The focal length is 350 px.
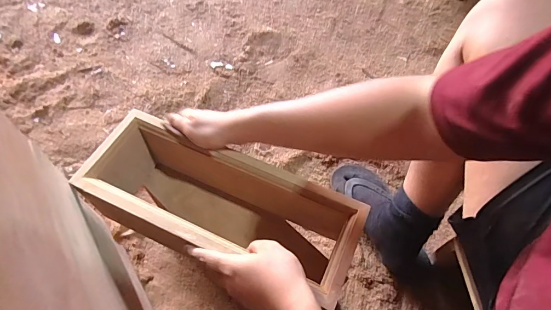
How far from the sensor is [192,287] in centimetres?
67.9

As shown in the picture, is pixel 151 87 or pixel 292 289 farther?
pixel 151 87

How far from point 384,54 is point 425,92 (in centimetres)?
69.6

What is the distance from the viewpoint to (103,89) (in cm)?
91.0

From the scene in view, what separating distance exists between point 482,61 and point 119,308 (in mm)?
467

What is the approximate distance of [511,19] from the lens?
0.436 metres

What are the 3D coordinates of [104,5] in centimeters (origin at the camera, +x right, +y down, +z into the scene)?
(-52.2, -45.9, 108.4)

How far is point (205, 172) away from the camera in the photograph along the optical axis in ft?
1.866

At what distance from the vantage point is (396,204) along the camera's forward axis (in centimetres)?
61.5

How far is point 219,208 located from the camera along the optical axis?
1.963 feet

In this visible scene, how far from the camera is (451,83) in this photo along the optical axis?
1.043 feet

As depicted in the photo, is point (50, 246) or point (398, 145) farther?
point (398, 145)

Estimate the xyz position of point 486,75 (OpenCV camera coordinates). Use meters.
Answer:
(0.173, -0.066, 0.282)

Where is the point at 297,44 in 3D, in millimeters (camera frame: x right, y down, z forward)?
(65, -322, 1017)

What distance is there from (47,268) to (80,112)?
26.47 inches

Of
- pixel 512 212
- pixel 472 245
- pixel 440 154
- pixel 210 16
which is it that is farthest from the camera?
pixel 210 16

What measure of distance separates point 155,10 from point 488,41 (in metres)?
0.956

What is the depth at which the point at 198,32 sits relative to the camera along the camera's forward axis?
1036 mm

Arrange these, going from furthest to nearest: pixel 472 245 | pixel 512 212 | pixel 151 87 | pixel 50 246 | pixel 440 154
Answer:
pixel 151 87
pixel 472 245
pixel 512 212
pixel 440 154
pixel 50 246

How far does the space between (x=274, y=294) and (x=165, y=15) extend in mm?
969

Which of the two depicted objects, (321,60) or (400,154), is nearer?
(400,154)

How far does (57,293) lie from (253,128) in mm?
272

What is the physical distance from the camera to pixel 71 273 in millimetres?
336
